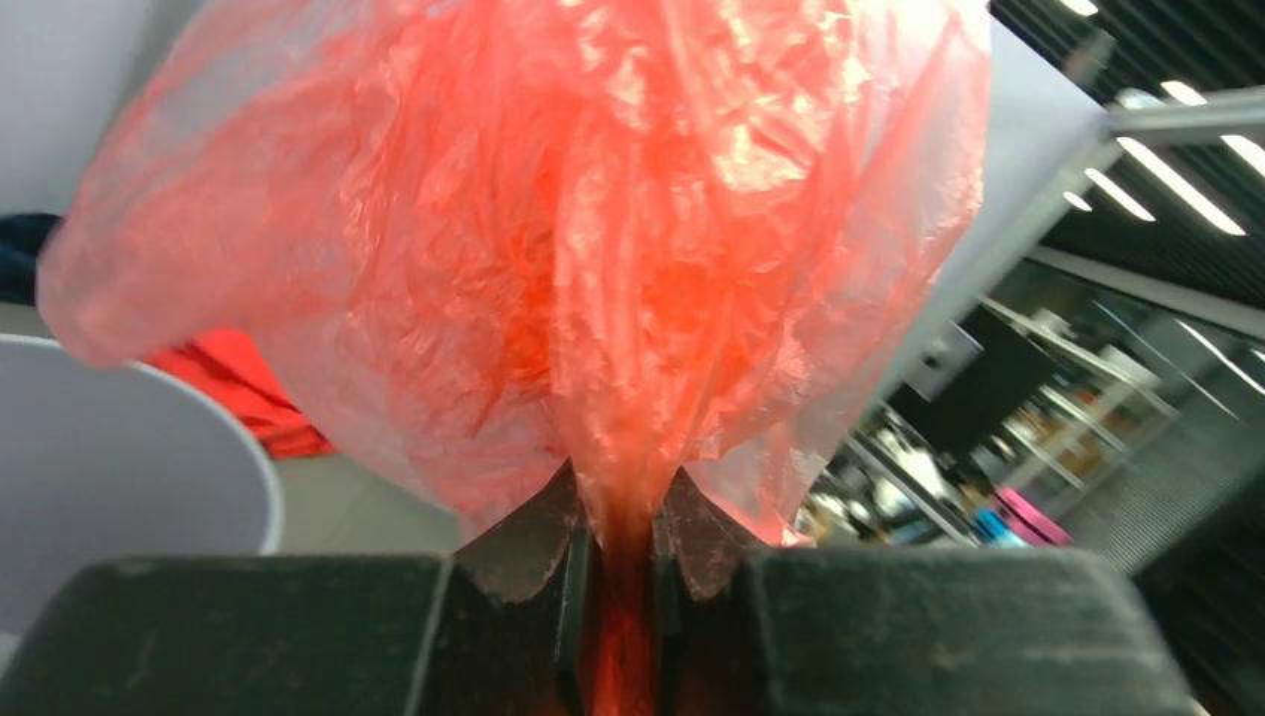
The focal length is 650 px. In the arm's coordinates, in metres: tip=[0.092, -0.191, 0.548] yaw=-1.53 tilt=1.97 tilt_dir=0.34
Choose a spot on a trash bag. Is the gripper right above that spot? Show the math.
Trash bag: pixel (612, 328)
Going straight down, the gripper lands at: (621, 439)
Gap right in the picture ~ -0.022 m
Gap up in the picture ~ -0.030 m (measured parallel to the ground, though from here the point appears above the landing spot)
Picture right, in the arm's axes = (cos(yaw), sin(yaw)) = (cos(-1.53), sin(-1.53)) = (0.041, -0.999)
Picture up, in the arm's axes = (-sin(yaw), cos(yaw)) = (0.999, 0.041)
Move = gap right * picture right + gap up * picture up = -0.022 * (0.041, -0.999) + (-0.030) * (0.999, 0.041) = (-0.031, 0.021) m
Goal = tip + move = (0.092, -0.191) + (-0.031, 0.021) = (0.061, -0.170) m
Length of the move = sqrt((-0.031)**2 + 0.021**2) = 0.037 m
Lined up (within 0.02 m)? 0.037 >= 0.02, so no
